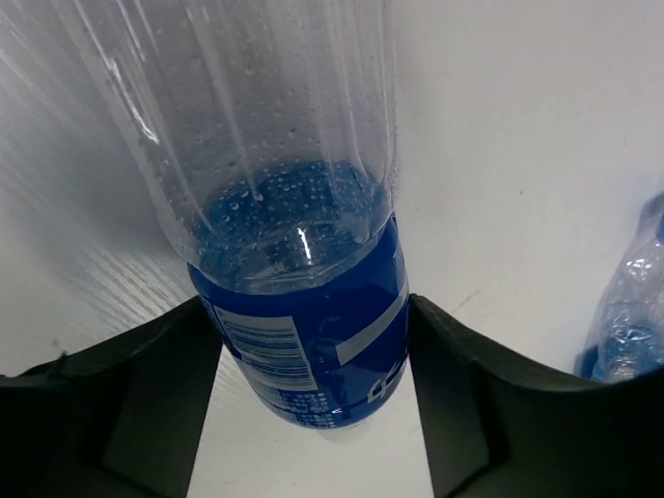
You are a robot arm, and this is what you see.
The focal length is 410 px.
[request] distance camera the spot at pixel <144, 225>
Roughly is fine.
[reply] 5 inches
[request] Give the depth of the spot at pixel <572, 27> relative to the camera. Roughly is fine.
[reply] 6 inches
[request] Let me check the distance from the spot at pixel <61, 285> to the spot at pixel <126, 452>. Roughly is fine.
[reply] 3 inches
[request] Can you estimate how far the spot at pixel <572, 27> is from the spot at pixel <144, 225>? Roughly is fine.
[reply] 7 inches
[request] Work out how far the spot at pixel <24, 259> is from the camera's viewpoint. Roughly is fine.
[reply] 5 inches
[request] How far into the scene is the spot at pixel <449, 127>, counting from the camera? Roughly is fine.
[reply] 6 inches
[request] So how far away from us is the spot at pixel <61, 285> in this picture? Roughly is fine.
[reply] 5 inches
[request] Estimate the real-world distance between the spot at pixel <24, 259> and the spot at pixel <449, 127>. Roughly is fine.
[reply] 6 inches
